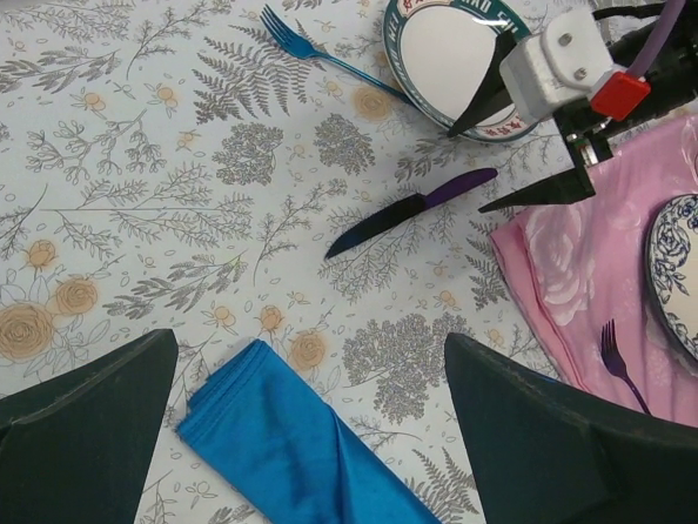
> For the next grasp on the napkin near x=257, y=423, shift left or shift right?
Left.
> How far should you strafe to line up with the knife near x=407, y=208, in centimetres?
Right by 8.8 cm.
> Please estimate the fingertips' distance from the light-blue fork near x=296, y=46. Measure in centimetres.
37.8 cm.
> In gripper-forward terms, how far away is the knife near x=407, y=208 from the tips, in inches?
9.8 in.
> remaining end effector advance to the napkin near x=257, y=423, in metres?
0.054 m.
